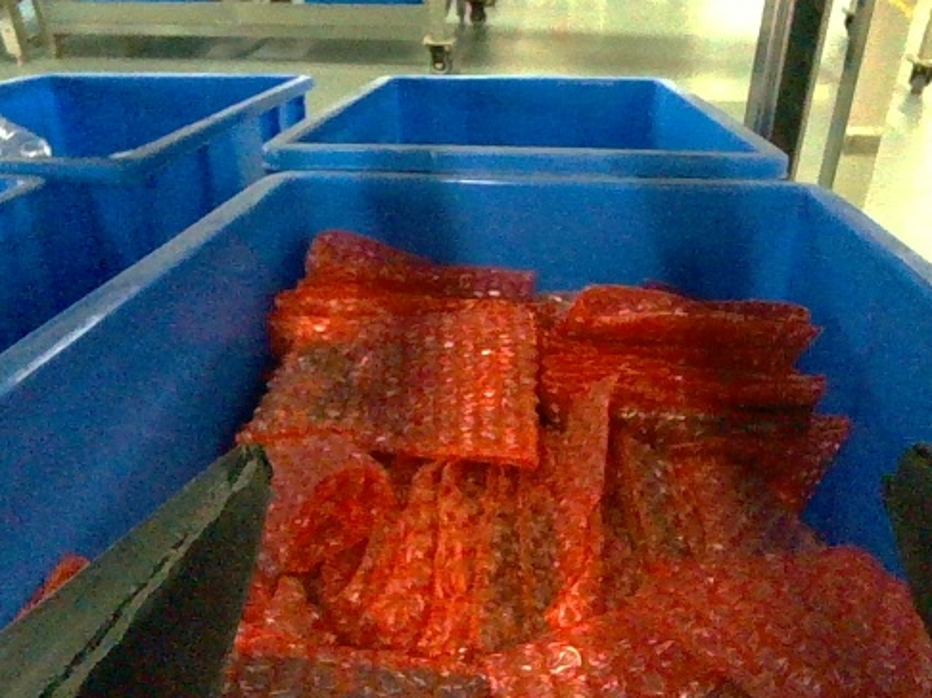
The side of the gripper that the long blue bin at (66,440) is on is the left.
